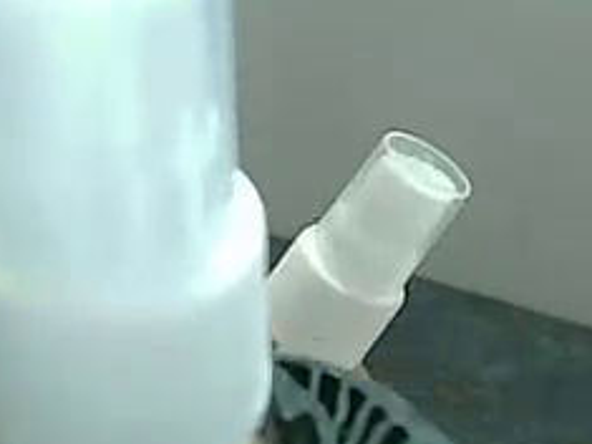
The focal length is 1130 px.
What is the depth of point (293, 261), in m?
0.200
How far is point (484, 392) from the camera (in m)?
0.358
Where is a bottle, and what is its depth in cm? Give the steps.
Pixel: (343, 271)
Edge pixels: (317, 219), (404, 281)
Size in the image = sqrt((404 - 317)^2 + (281 - 219)^2) = 107 px
Real size ≈ 1.8 cm
Depth = focal length * real size / size in the image = 1130 * 1.8 / 107 = 19.0 cm
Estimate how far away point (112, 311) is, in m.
0.092
